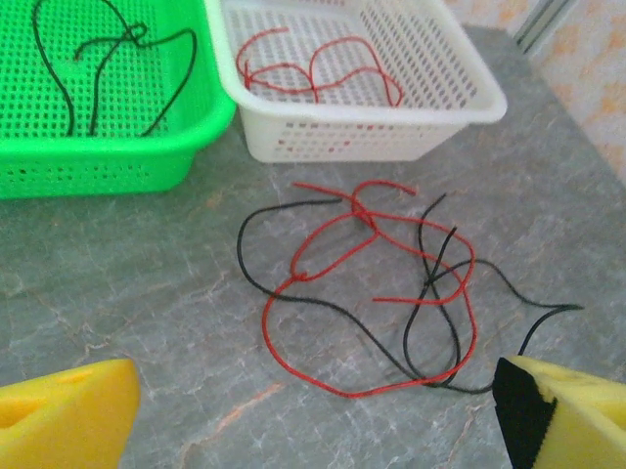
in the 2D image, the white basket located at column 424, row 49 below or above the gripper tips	above
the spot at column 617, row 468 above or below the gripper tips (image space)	below
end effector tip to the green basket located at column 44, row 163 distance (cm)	24
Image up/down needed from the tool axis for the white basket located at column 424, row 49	up
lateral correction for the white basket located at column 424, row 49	right
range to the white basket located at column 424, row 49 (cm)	44
